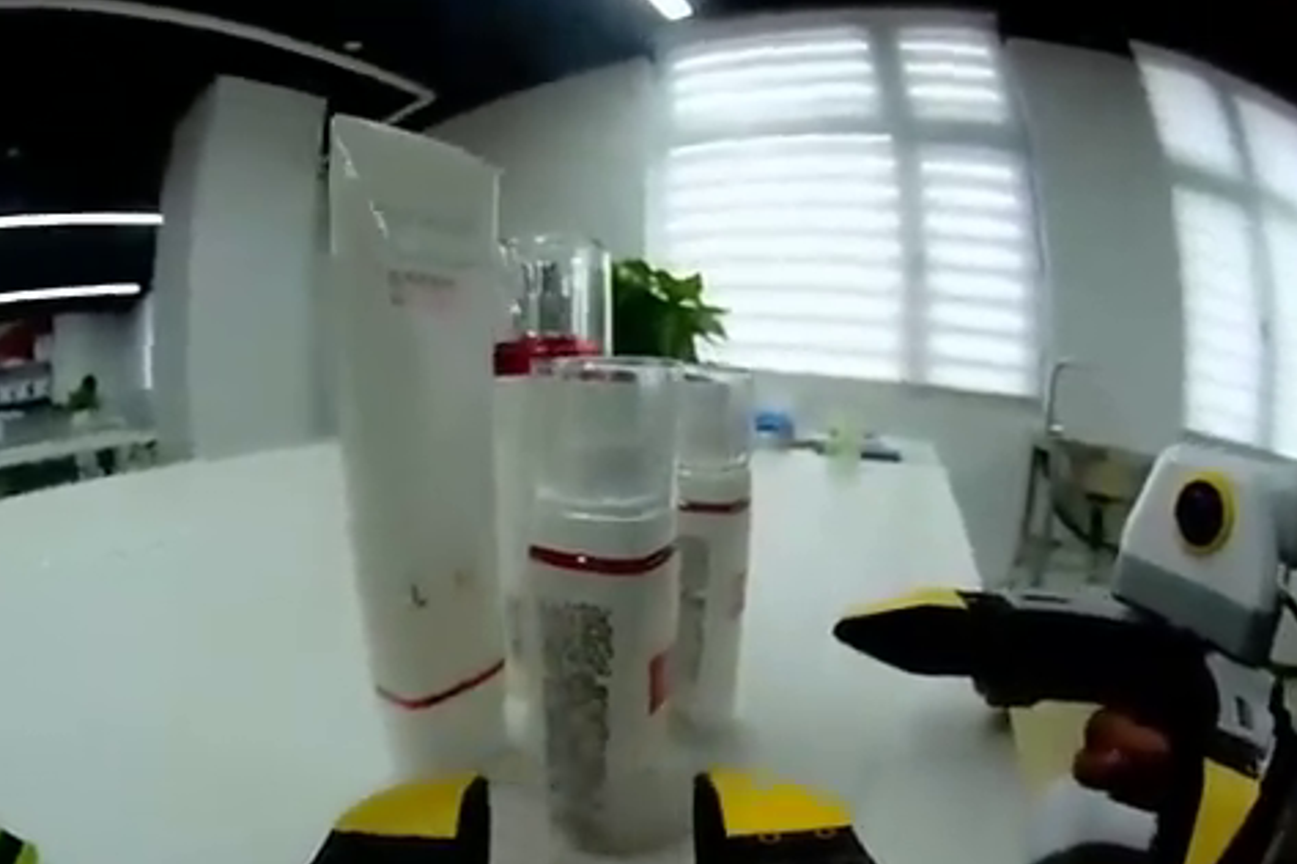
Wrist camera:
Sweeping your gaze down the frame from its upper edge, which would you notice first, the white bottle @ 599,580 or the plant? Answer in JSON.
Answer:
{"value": "the plant"}
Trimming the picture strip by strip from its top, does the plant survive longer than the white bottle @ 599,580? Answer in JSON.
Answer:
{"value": "no"}
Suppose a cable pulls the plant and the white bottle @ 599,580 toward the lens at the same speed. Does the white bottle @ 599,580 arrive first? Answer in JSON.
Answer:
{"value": "yes"}
